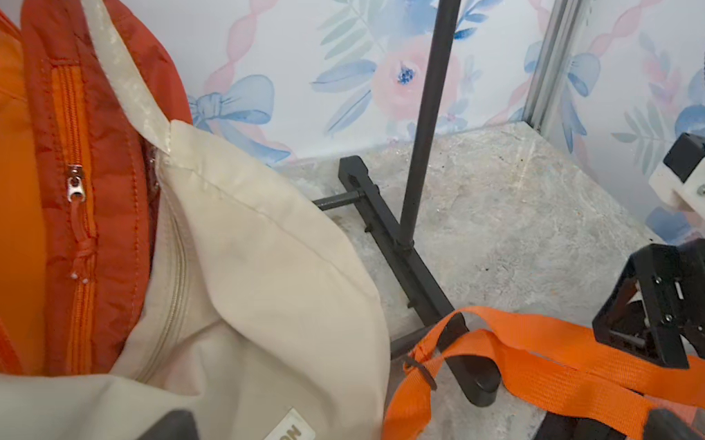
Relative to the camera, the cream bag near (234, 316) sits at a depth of 345 mm.
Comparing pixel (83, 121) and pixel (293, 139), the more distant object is pixel (293, 139).
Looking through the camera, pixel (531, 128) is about 697 mm away.
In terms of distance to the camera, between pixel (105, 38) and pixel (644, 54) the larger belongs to pixel (644, 54).
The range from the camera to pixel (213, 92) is 534 mm.
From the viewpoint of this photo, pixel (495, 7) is 602 mm away.
